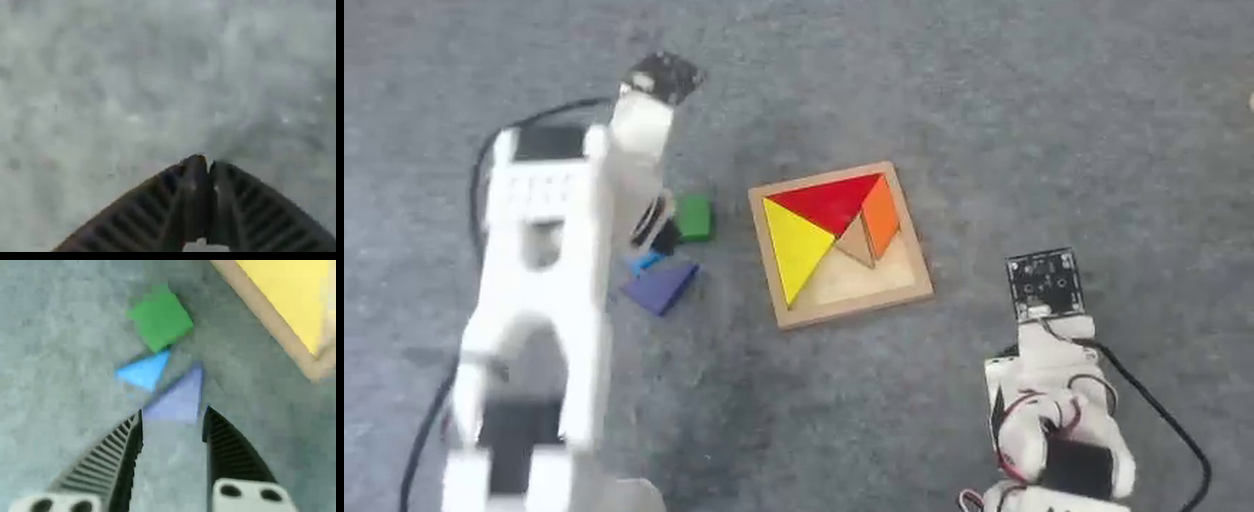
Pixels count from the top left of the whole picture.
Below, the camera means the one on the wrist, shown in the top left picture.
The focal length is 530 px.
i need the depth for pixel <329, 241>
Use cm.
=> Looks like 9.9 cm.
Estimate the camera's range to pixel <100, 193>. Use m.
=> Roughly 0.147 m.
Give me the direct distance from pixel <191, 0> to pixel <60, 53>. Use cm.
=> 4.0 cm
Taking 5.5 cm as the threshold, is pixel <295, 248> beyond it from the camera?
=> yes
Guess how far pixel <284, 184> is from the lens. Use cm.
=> It's 15.1 cm away.
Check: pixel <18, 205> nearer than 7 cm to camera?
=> no
